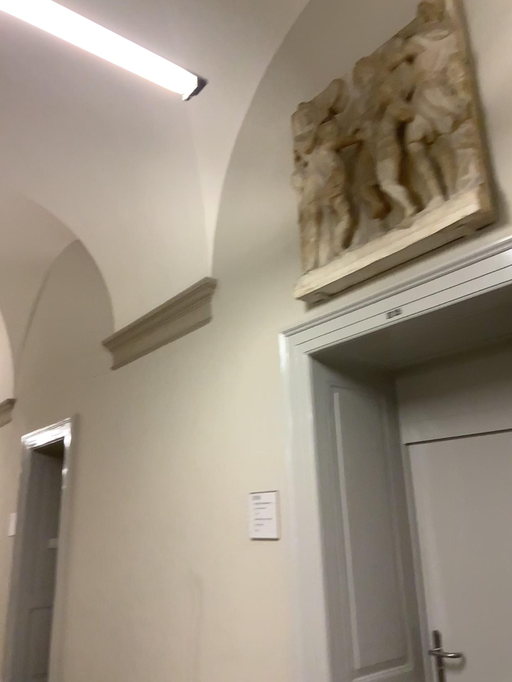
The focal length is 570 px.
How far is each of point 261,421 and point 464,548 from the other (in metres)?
1.10

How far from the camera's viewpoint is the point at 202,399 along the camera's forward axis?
3.35m

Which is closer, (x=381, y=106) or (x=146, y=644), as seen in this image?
(x=381, y=106)

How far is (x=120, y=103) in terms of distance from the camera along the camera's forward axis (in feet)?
12.3

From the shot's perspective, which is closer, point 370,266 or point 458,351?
point 370,266

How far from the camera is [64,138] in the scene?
13.9 ft

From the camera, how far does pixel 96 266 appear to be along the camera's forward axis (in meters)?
4.74

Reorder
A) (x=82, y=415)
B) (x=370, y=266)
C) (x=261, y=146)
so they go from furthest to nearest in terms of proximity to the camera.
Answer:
(x=82, y=415) → (x=261, y=146) → (x=370, y=266)

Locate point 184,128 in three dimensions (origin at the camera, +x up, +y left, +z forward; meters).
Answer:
(1.31, 0.45, 3.62)

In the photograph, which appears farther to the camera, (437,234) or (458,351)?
(458,351)

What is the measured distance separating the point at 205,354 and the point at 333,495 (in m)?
1.24

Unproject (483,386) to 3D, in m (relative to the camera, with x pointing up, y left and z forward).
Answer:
(-0.24, -1.05, 2.63)

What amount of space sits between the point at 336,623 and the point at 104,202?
3.34m

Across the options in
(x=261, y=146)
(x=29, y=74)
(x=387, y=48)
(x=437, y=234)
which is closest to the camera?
(x=437, y=234)

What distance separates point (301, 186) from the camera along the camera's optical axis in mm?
2713

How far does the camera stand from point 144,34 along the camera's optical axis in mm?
3053

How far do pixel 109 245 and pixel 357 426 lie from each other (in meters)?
2.68

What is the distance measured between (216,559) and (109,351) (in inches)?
80.2

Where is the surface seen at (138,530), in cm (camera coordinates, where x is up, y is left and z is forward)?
(-129, 76, 372)

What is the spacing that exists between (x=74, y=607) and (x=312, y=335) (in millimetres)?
2996

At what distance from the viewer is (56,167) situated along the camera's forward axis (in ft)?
14.7

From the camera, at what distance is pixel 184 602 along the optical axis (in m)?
3.16

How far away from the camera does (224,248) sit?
11.5ft
